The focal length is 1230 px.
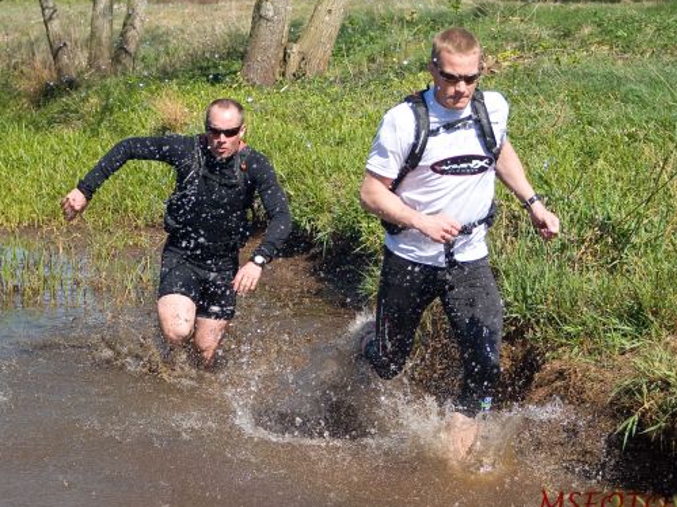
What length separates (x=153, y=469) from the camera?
6.04 metres

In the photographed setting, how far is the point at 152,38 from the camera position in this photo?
23661mm

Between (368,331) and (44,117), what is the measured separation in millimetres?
10946

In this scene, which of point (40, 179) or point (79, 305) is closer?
point (79, 305)

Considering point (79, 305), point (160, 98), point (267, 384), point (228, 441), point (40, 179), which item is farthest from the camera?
point (160, 98)

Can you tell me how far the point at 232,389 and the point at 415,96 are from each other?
8.58 feet

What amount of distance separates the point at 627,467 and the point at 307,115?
8.28 metres

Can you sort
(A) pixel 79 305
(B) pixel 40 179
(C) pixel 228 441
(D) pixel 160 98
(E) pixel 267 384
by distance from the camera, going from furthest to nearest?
(D) pixel 160 98, (B) pixel 40 179, (A) pixel 79 305, (E) pixel 267 384, (C) pixel 228 441

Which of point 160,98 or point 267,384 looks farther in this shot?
point 160,98

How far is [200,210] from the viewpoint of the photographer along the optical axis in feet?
23.7

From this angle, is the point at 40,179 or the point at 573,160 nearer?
the point at 573,160

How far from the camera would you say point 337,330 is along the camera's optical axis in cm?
876

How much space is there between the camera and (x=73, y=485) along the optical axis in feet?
19.0

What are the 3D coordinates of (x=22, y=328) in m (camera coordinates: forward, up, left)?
(8.70, -0.53, 2.23)

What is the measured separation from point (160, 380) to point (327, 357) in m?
1.10

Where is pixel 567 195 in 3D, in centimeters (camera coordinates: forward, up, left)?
(812, 38, -152)

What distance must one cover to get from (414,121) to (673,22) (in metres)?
15.1

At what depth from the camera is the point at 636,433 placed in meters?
5.88

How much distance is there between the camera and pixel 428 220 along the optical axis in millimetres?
5443

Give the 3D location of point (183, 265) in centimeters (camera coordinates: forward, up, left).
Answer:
(735, -7, 93)

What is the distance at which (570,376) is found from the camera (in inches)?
257

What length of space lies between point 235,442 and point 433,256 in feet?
5.04

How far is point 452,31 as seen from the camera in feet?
18.2
